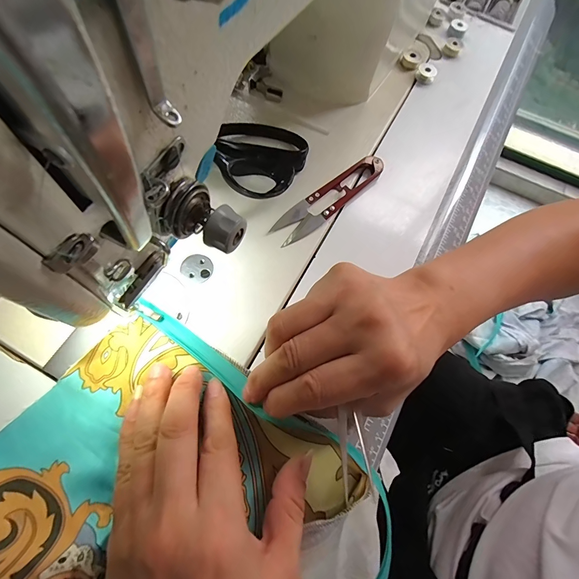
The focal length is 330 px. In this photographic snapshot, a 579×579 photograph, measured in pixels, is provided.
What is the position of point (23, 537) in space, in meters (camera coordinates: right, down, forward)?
(-0.145, 0.135, 0.180)

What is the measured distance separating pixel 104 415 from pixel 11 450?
0.177 ft

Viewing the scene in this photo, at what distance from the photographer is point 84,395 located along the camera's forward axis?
213 millimetres

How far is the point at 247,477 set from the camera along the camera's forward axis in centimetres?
20.8

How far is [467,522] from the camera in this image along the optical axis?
336mm

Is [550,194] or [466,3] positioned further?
[550,194]

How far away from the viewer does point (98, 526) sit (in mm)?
188

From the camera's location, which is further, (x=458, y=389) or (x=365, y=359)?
(x=458, y=389)

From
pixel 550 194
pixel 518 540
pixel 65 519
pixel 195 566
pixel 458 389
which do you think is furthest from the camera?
pixel 550 194

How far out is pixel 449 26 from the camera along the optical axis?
378 millimetres

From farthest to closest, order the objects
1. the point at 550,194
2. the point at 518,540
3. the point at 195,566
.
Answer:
the point at 550,194 → the point at 518,540 → the point at 195,566

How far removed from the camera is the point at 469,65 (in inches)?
14.36

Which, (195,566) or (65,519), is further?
(65,519)

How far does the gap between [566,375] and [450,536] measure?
869mm

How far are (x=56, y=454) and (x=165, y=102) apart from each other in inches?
8.58

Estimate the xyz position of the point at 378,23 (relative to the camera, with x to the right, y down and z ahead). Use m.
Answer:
(0.067, -0.198, 0.245)

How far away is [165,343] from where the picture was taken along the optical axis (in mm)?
231

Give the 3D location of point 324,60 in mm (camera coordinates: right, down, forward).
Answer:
(31, -202, 291)

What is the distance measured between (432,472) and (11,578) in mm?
400

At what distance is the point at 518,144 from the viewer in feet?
4.084

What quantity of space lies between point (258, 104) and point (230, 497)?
1.051ft

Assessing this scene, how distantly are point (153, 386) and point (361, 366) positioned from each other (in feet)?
0.416

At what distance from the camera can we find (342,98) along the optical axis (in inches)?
12.61
